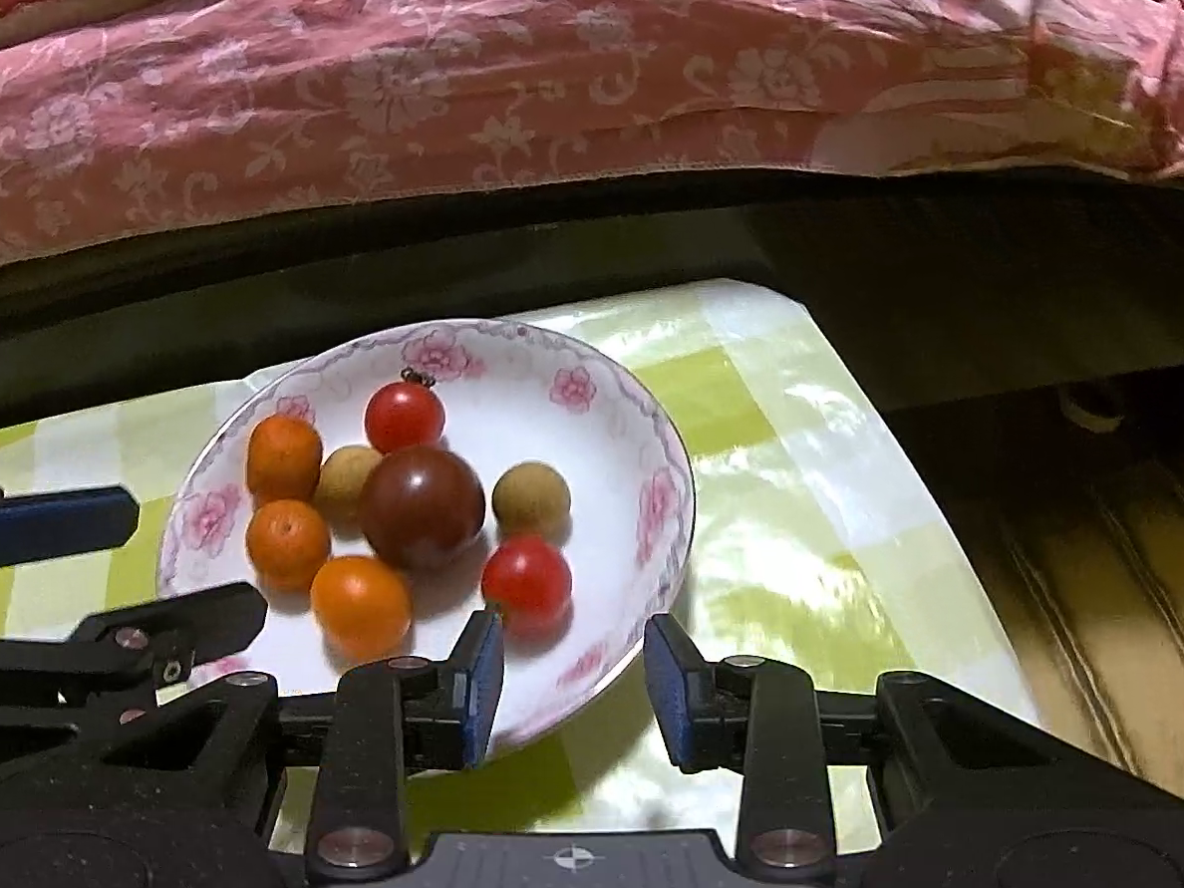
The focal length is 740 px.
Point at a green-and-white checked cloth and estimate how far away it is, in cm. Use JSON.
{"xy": [824, 560], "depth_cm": 24.2}
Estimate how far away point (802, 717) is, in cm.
8.1
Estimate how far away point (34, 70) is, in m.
0.25
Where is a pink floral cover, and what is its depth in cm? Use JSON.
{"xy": [520, 57], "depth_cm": 27.3}
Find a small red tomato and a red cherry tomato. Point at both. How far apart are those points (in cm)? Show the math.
Small red tomato: at (525, 578), depth: about 21.5 cm
Red cherry tomato: at (404, 412), depth: about 26.4 cm
Difference in the image plane: about 7.0 cm
Depth difference = 26.4 - 21.5 = 4.9 cm
Straight-line distance = sqrt(difference in the image plane^2 + depth difference^2) = sqrt(7.0^2 + 4.9^2) = 8.5 cm
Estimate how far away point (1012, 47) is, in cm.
27.8
